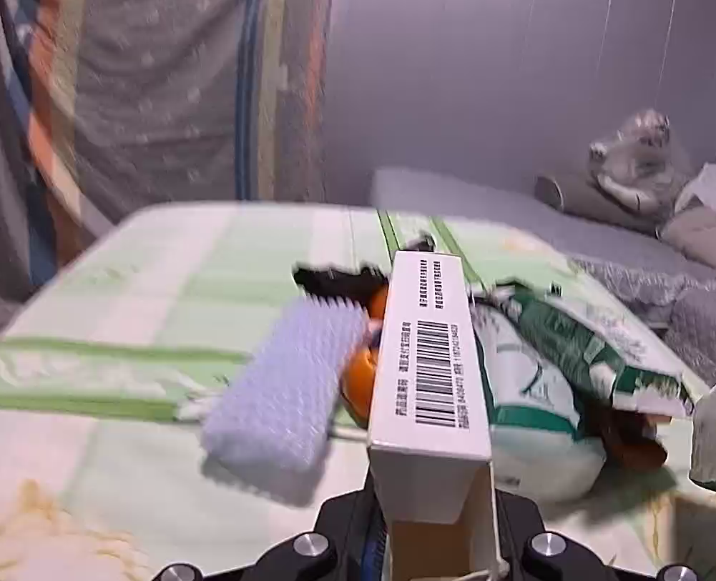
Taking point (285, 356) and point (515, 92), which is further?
point (515, 92)

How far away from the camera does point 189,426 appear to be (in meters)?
0.25

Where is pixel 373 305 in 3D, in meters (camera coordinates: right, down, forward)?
(0.013, 0.013, 0.374)

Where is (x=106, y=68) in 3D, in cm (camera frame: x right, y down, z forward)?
(-92.1, -80.9, 123.2)

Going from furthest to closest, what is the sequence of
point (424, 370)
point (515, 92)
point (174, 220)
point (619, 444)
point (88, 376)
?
point (515, 92) → point (174, 220) → point (88, 376) → point (619, 444) → point (424, 370)

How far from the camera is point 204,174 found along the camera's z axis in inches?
55.86

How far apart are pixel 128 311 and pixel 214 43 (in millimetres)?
1239

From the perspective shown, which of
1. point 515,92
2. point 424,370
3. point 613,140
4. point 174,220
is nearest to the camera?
point 424,370

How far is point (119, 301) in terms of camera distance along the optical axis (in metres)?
0.40

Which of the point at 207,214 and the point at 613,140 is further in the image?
the point at 613,140

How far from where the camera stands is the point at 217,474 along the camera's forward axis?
0.22 m

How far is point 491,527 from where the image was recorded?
72 mm

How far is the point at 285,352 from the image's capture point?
273 mm

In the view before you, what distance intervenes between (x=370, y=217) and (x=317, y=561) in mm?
659

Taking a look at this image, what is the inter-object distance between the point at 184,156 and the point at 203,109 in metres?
0.17

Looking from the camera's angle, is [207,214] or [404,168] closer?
[207,214]

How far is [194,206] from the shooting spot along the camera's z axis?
2.312ft

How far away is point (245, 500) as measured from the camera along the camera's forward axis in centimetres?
20.7

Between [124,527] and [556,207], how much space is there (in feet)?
6.41

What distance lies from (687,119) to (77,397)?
277.5 cm

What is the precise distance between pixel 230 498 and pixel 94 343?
0.700 ft

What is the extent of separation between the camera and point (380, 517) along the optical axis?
88 millimetres

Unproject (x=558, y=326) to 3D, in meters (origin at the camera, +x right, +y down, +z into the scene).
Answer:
(0.125, 0.021, 0.254)
